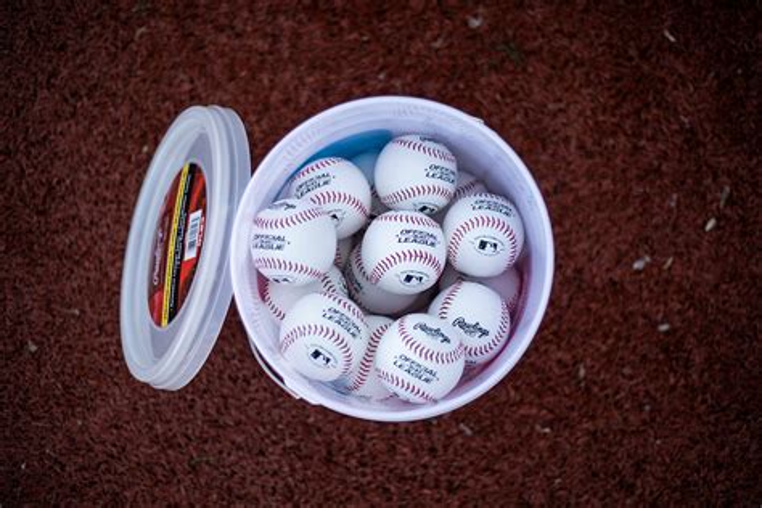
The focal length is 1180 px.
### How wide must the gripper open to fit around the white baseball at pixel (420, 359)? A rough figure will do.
around 7 cm

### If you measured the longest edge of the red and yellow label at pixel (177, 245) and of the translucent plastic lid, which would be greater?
the translucent plastic lid

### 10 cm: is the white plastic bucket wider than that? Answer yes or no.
yes

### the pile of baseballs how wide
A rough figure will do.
around 23 cm

